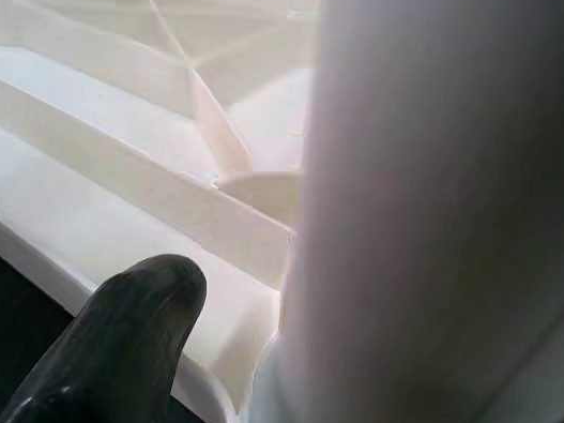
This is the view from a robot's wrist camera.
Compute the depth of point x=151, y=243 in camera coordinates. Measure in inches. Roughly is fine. About 6 in
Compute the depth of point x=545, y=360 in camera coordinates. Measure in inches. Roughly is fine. About 3 in
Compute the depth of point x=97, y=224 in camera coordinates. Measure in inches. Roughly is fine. About 6 in
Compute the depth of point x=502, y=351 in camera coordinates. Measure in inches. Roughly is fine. About 4 in
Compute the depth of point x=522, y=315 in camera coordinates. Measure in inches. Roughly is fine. About 3 in
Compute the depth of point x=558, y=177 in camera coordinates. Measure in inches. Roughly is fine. About 4 in
